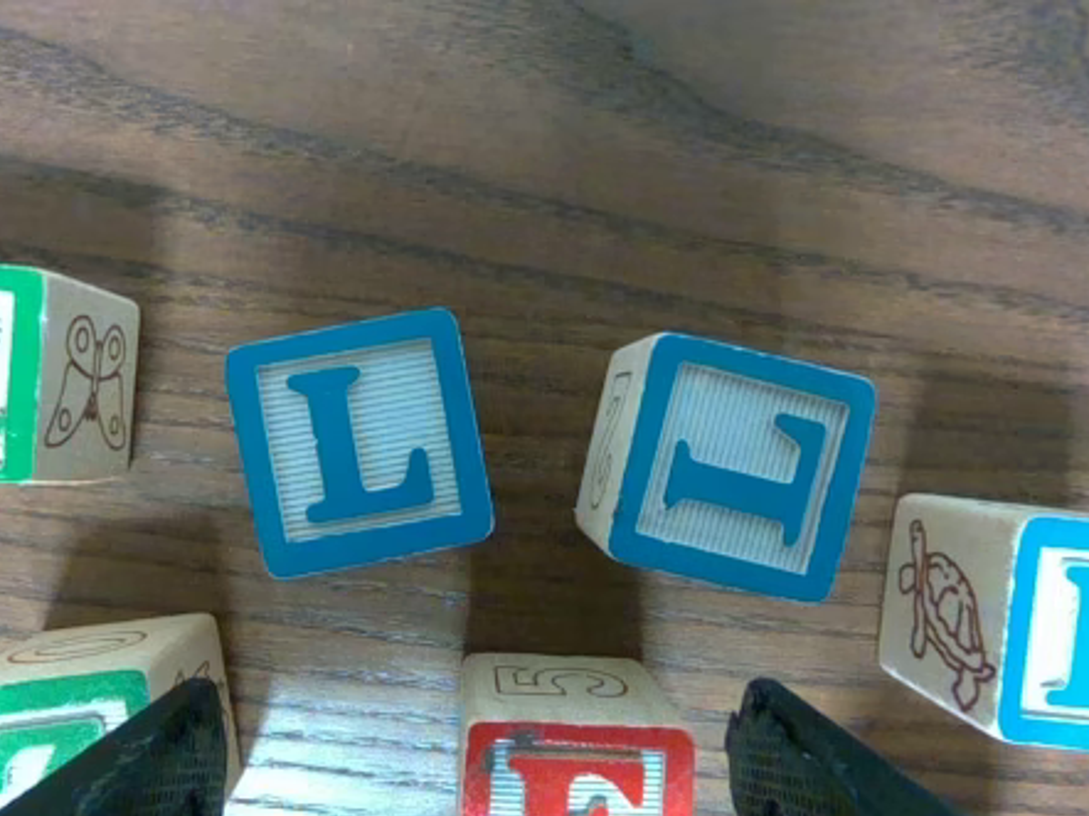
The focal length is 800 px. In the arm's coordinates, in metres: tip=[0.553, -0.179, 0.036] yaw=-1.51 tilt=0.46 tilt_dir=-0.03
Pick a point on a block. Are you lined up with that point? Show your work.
Block: at (1053, 607)
Spot straight below the gripper: (459, 691)
Gap right in the image ≈ 0.077 m
Gap up in the image ≈ 0.013 m
Image right, in the arm's axes = (cos(yaw), sin(yaw)) = (cos(-1.51), sin(-1.51)) = (0.061, -0.998)
Image up, in the arm's axes = (-sin(yaw), cos(yaw)) = (0.998, 0.061)
Move = gap right × image right + gap up × image up = 0.077 × (0.061, -0.998) + 0.013 × (0.998, 0.061) = (0.018, -0.076) m
Target = tip + move = (0.553, -0.179) + (0.018, -0.076) = (0.571, -0.255) m
Distance to move = √(0.018² + (-0.076)²) = 0.078 m
Lined up (within 0.02 m)? 0.078 ≥ 0.02, so no
